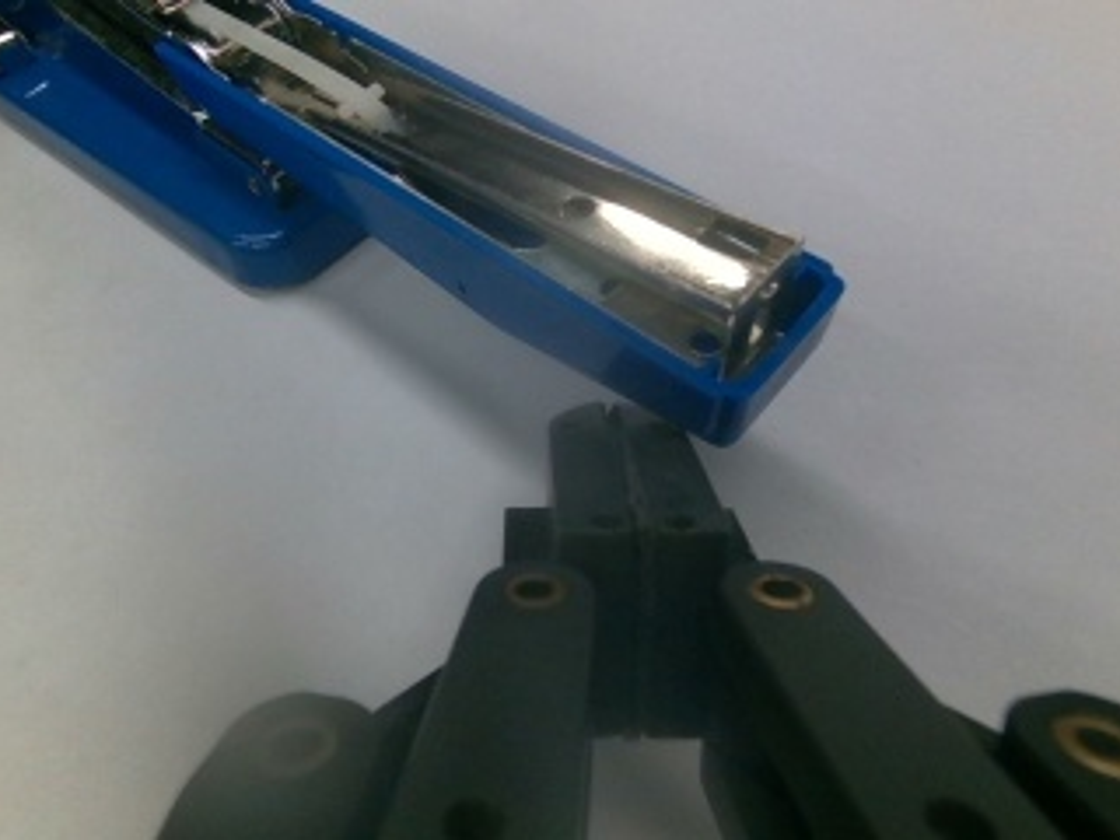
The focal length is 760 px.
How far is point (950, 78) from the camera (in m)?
0.164
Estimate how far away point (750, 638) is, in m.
0.062
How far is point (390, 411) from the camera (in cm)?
12.4
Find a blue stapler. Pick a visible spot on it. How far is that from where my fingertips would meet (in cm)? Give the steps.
Where the fingertips would meet: pixel (601, 463), depth: about 11.2 cm
Blue stapler: pixel (271, 131), depth: about 11.6 cm
Ahead = object depth - fingertip depth = 11.6 - 11.2 = 0.4 cm
Right of the fingertips: about -5.0 cm
Down from the fingertips: about -5.1 cm
Straight-line distance = sqrt(ahead^2 + right^2 + down^2) = sqrt(0.4^2 + (-5.0)^2 + (-5.1)^2) = 7.2 cm
